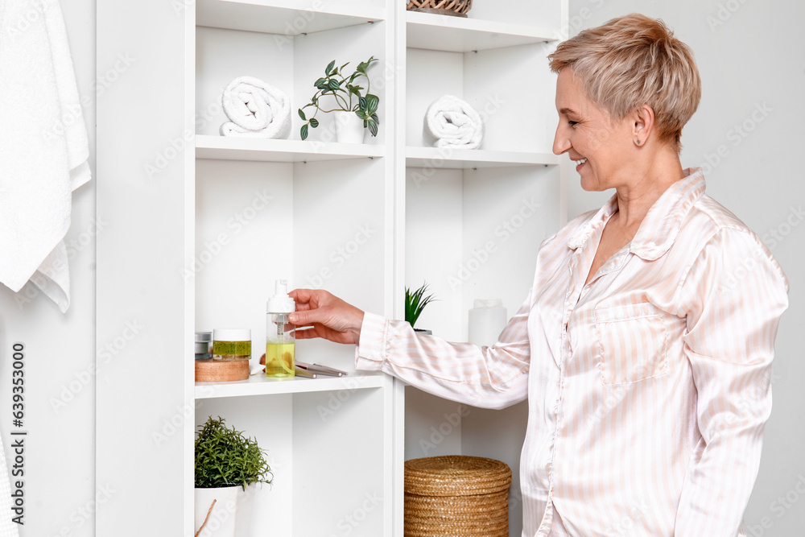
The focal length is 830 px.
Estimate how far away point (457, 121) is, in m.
1.713
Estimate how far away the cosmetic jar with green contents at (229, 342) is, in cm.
141.5
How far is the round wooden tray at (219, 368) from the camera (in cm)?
138.2
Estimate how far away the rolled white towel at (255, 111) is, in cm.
145.6
